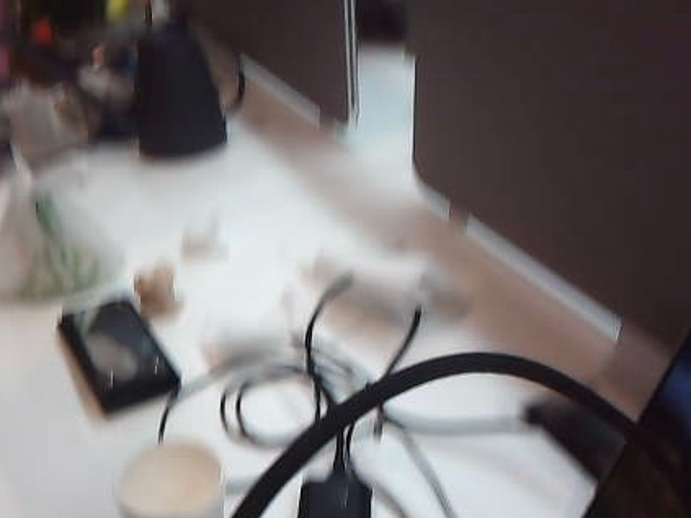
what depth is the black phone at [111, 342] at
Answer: I'd estimate 74.4 centimetres.
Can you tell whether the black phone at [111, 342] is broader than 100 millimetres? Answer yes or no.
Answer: no
